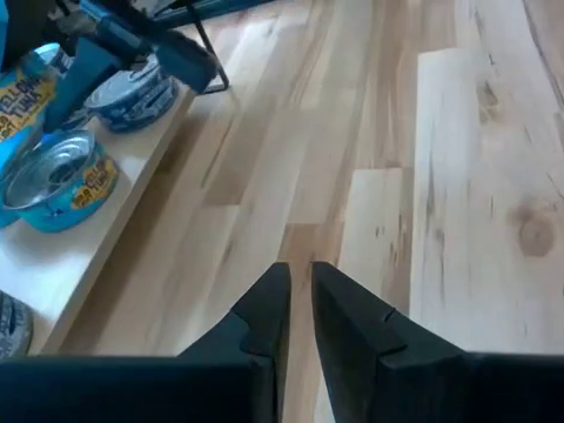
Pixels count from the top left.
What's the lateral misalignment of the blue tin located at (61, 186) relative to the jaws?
Left: 161 mm.
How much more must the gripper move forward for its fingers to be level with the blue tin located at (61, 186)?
About 168 mm.
